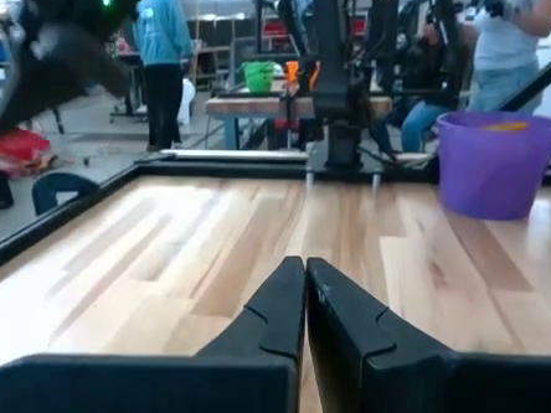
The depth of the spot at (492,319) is 33.2cm.
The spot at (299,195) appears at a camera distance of 61.4cm.
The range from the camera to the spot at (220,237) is 48.7cm.
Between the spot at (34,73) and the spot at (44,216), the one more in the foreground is the spot at (34,73).
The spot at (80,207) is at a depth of 56.5cm.
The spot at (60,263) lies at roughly 43.6cm from the camera.
